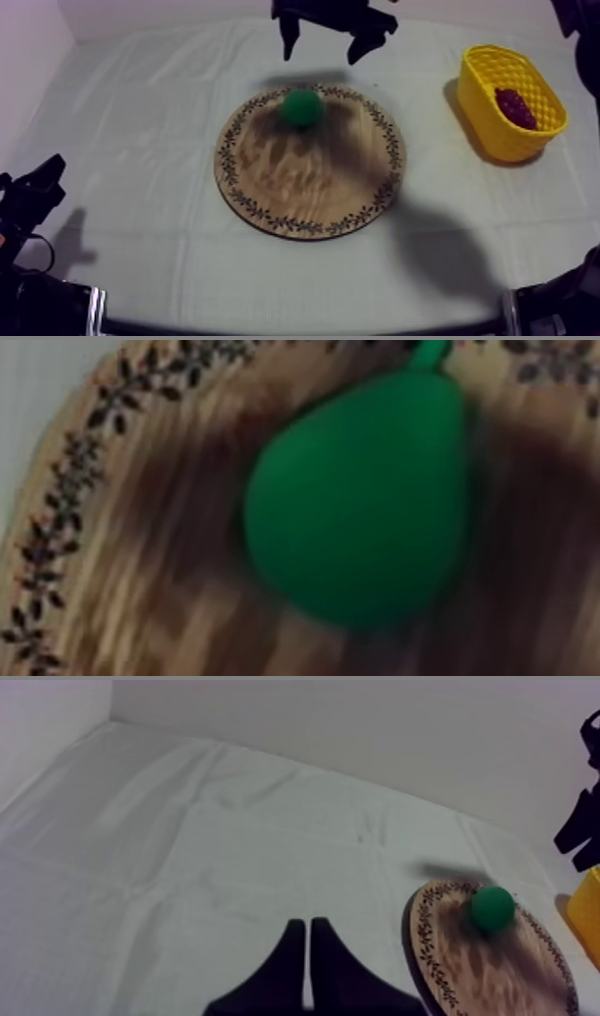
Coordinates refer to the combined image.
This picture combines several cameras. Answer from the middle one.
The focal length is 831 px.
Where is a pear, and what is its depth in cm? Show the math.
Pixel: (364, 507)
Opposite edges: (358, 383), (358, 630)
Apparent size = 630 - 383 = 247 px
Real size ≈ 7.4 cm
Depth = focal length × real size / apparent size = 831 × 7.4 / 247 = 24.9 cm
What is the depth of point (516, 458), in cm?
26.2
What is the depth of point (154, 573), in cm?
29.9
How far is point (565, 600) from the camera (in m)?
0.269
